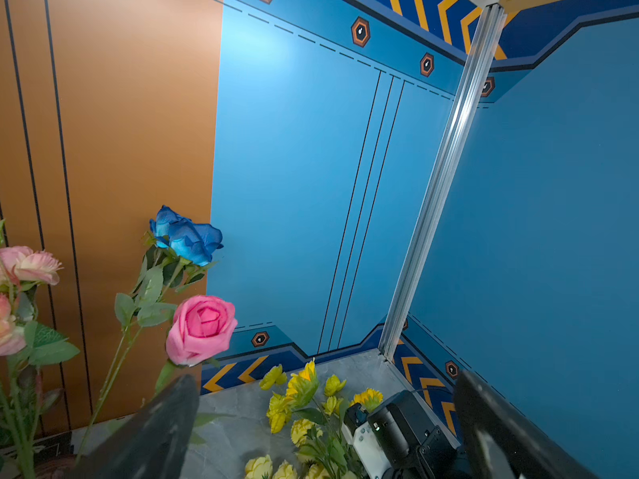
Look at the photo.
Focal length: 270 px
The range from the camera to the surface at (x=536, y=303) is 21.9 inches.
Comparing how far the surface at (x=406, y=40) and the surface at (x=294, y=38) are from the camera, the farther is the surface at (x=406, y=40).
The image puts the surface at (x=72, y=179) at a depth of 16.2 inches.
Straight-line distance, the surface at (x=72, y=179) to the surface at (x=536, y=303): 34.2 inches.
